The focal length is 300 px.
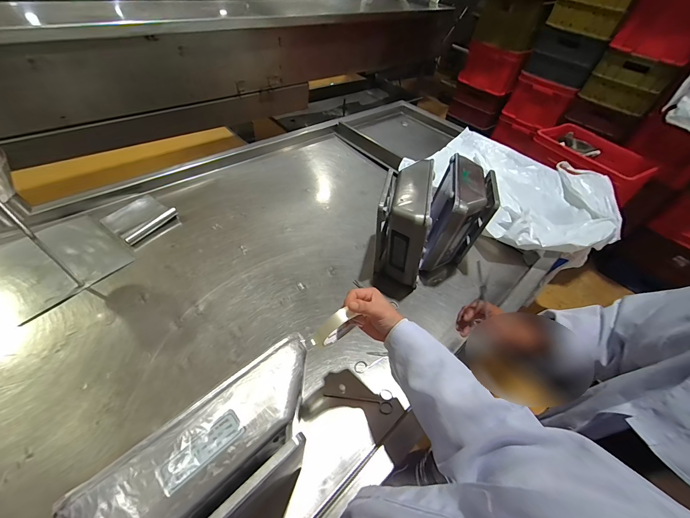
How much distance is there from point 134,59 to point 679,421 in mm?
1801

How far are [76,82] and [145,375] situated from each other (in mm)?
1249

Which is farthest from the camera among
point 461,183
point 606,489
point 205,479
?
point 461,183

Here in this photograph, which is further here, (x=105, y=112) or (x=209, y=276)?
(x=105, y=112)

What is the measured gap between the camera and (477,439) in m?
0.36

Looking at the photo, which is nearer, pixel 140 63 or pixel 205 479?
pixel 205 479

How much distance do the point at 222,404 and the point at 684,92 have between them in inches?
75.69

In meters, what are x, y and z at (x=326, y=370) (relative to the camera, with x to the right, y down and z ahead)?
(-0.039, 0.235, 0.638)

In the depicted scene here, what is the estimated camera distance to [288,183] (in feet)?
3.50

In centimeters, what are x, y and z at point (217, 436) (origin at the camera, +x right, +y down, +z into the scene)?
(-14.3, 19.9, 33.9)

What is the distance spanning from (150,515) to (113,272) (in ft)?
2.08

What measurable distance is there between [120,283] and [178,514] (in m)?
0.61

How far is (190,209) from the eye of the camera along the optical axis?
92.7 cm

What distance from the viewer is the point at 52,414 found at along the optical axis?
546mm

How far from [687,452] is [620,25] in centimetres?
181.3

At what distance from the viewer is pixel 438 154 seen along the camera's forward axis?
4.478 feet

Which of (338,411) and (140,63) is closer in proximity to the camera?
(338,411)

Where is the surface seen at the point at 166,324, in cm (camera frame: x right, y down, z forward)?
(-40.3, 14.9, 68.4)

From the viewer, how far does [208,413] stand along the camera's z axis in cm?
35.2

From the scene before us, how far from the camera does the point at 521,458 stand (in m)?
0.30

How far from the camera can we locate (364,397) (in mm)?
607

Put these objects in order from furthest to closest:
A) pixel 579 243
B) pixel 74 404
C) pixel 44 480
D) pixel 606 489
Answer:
pixel 579 243, pixel 74 404, pixel 44 480, pixel 606 489

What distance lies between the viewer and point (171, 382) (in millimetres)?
612
